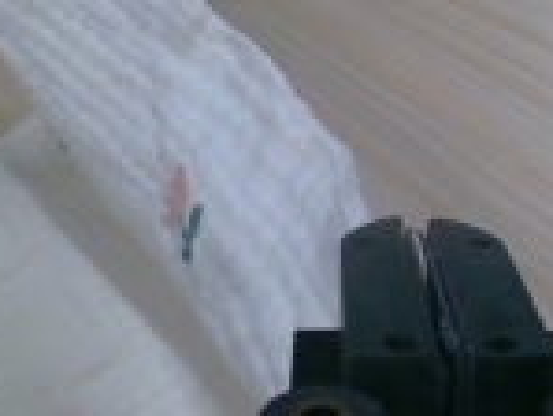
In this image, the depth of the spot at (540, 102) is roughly 26.9 cm.
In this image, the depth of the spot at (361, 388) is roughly 7.9 cm.
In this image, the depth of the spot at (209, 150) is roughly 17.7 cm.
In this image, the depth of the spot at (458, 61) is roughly 29.8 cm.
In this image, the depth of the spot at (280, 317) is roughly 15.4 cm.
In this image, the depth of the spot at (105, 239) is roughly 28.0 cm.
